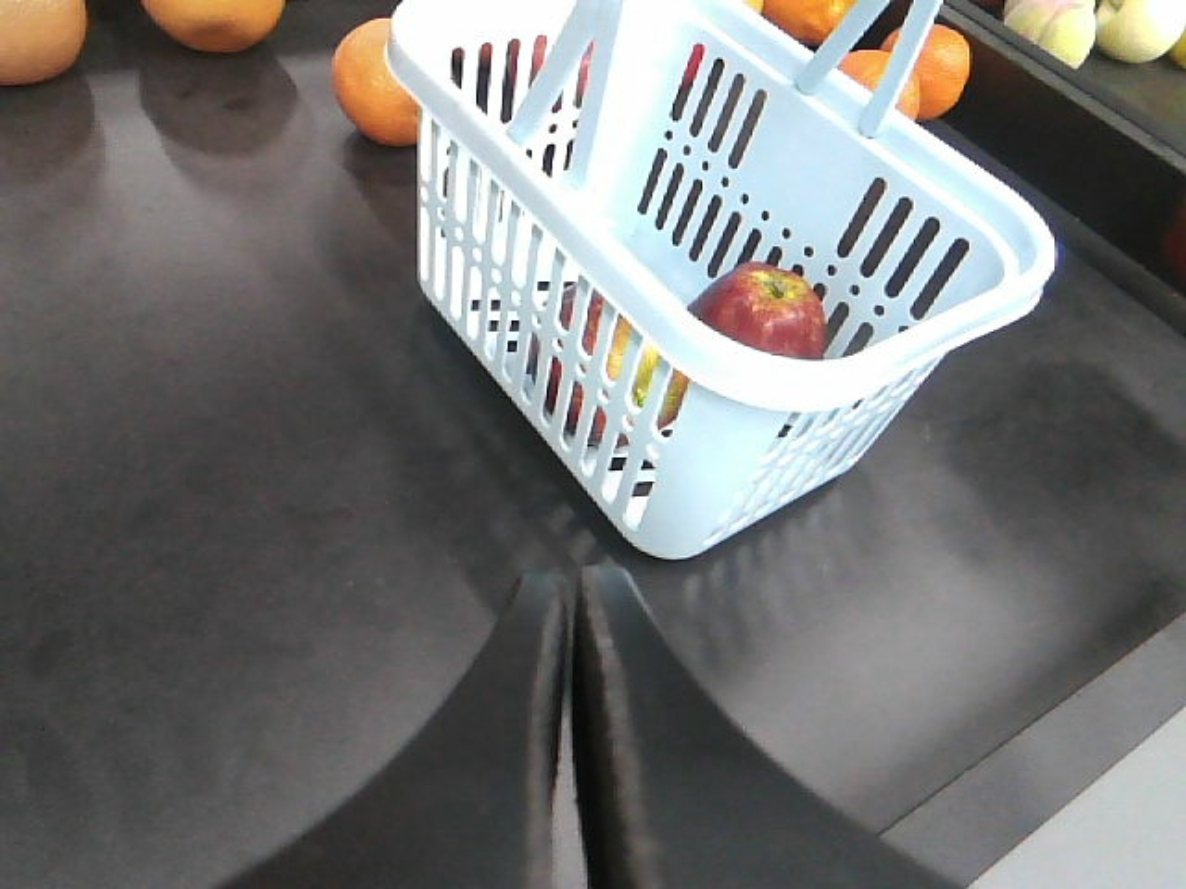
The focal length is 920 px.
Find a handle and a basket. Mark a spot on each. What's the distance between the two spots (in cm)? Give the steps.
Handle: pixel (908, 37), depth ≈ 40.4 cm
Basket: pixel (619, 149), depth ≈ 56.8 cm
Difference across the image ≈ 11.7 cm
Depth difference = 56.8 - 40.4 = 16.4 cm
Straight-line distance = sqrt(difference across the image^2 + depth difference^2) = sqrt(11.7^2 + 16.4^2) = 20.1 cm
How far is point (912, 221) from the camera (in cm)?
44.2
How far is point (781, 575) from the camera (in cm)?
44.9
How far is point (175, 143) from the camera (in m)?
0.594
